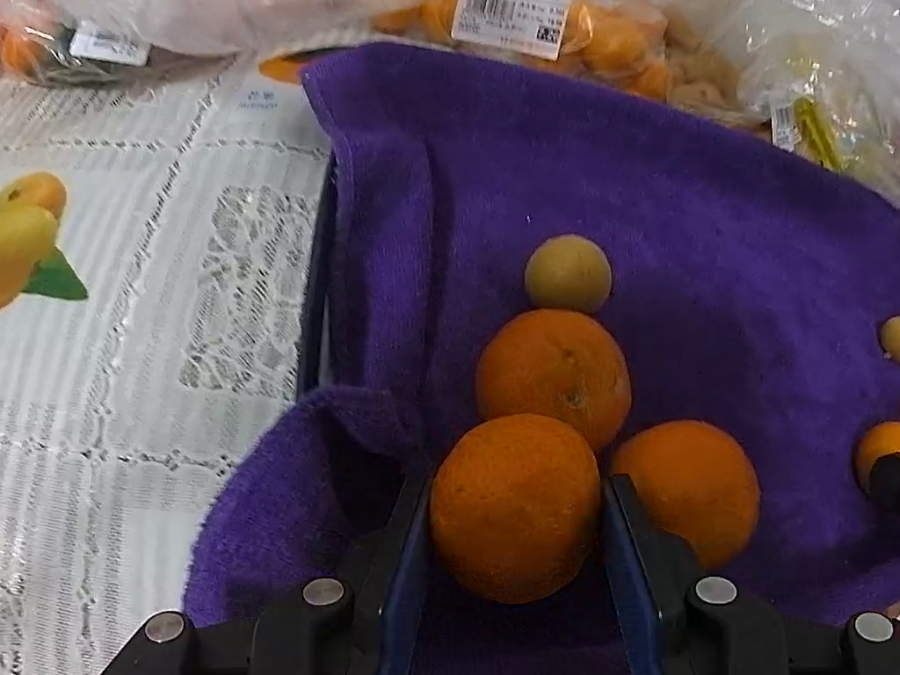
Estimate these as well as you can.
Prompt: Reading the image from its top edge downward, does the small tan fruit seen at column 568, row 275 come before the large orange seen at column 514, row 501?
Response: Yes

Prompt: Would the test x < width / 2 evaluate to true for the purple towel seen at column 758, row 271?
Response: No

